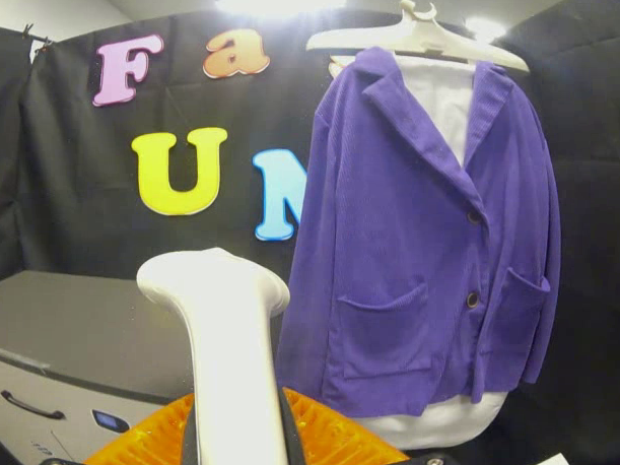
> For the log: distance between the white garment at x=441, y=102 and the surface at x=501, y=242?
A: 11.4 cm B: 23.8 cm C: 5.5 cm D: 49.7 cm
B
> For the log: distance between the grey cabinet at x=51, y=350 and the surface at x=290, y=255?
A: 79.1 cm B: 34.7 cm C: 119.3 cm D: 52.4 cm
A
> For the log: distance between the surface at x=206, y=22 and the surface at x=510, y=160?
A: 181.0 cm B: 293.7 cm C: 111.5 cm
C
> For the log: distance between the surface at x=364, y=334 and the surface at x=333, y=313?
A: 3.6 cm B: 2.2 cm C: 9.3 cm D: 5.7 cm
D
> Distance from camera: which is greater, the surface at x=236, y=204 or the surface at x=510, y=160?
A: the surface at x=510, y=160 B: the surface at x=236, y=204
B
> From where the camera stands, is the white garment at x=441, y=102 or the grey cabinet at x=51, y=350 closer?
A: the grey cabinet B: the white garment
A
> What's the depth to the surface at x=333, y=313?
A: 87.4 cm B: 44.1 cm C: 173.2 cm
B
